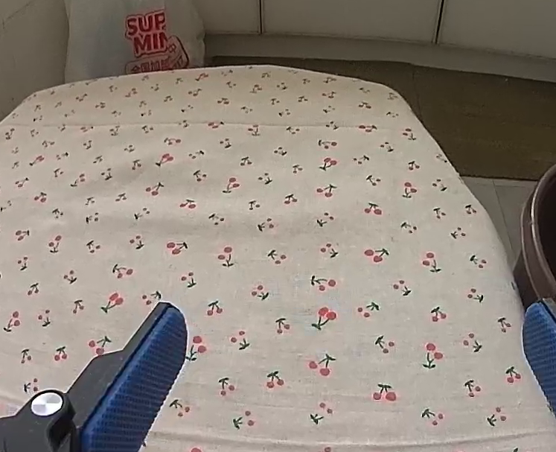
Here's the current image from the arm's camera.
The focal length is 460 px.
Please report the distance between the lens and pixel column 310, row 301. A rough figure will do.

I'd estimate 31 centimetres.

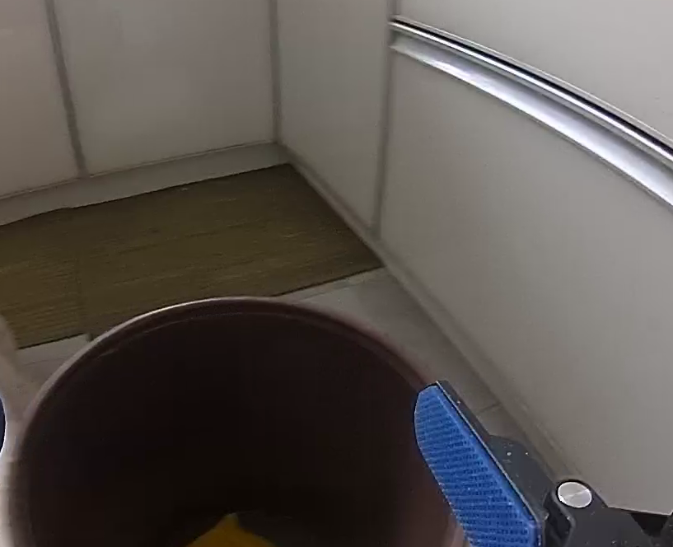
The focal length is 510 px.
Please report the distance between the lens and the dark brown bin seen at column 236, row 494. A rough figure will do.

I'd estimate 46 centimetres.

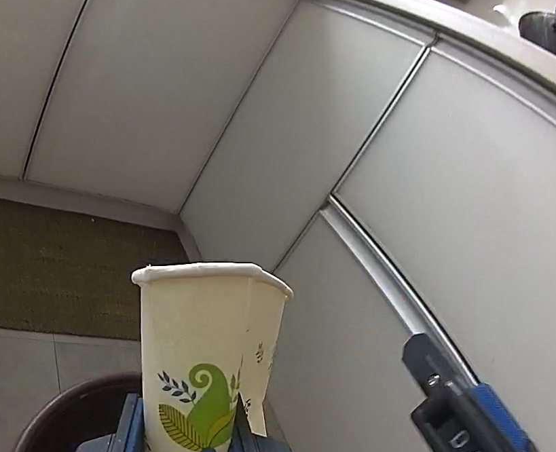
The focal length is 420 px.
Please report the distance between the lens and the grey tiled floor seen at column 9, row 366. A rough figure will do.

I'd estimate 52 centimetres.

